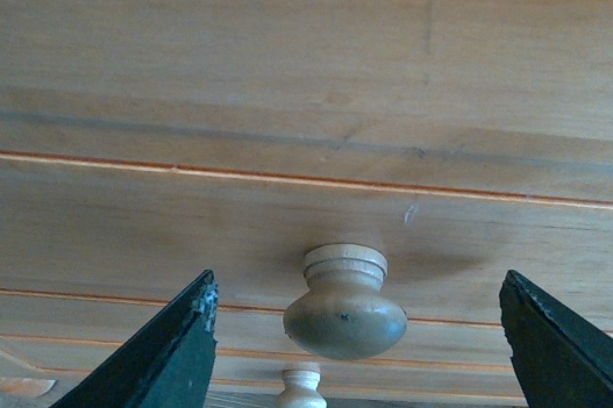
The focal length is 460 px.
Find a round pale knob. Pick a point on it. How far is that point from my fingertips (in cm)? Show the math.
Where the fingertips would meet: at (350, 281), depth ≈ 10.0 cm
Round pale knob: at (298, 403), depth ≈ 21.2 cm
Forward = object depth - fingertip depth = 21.2 - 10.0 = 11.2 cm
Right of the fingertips ≈ -1.5 cm
Down from the fingertips ≈ 8.2 cm
Distance = √(forward² + right² + down²) = √(11.2² + (-1.5)² + 8.2²) = 14.0 cm
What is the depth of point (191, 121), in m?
0.069
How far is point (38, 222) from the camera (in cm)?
9.3
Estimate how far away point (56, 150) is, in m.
0.075
